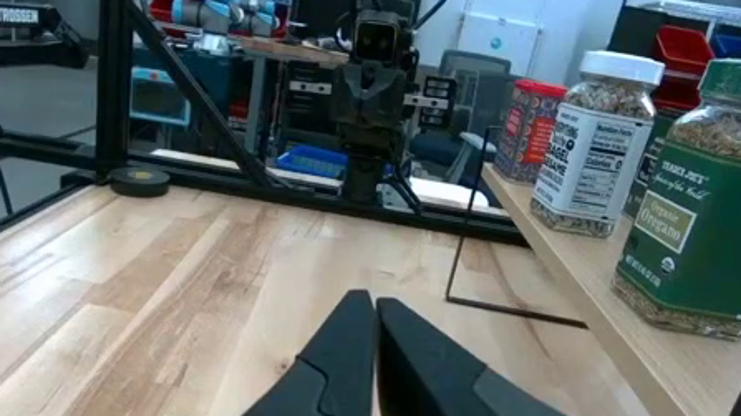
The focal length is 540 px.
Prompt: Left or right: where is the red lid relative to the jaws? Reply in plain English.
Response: I'm going with right.

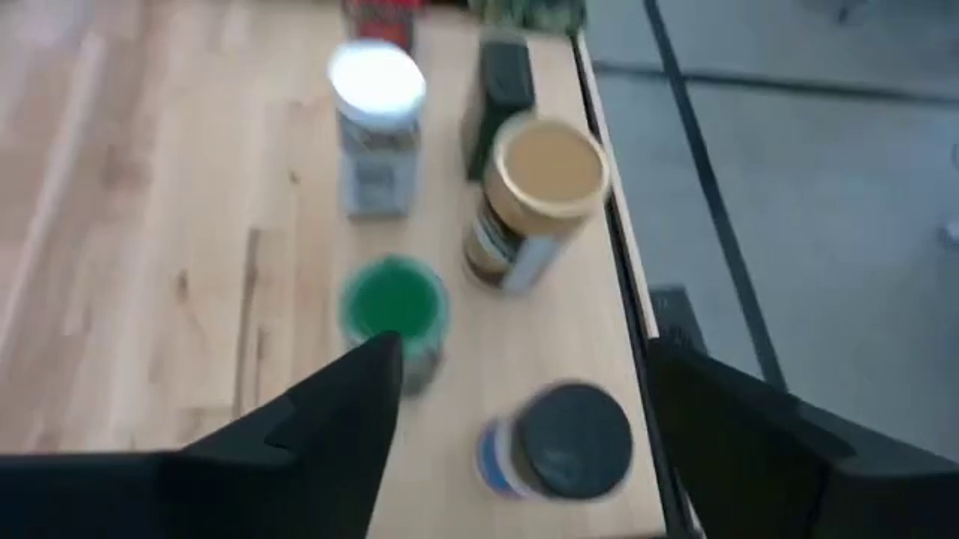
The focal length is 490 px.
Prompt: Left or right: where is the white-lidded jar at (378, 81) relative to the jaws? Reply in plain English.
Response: I'm going with left.

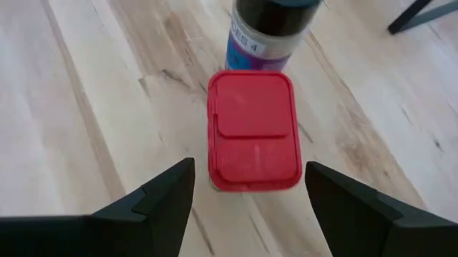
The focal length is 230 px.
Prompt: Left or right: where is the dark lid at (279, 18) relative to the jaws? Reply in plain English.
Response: I'm going with right.

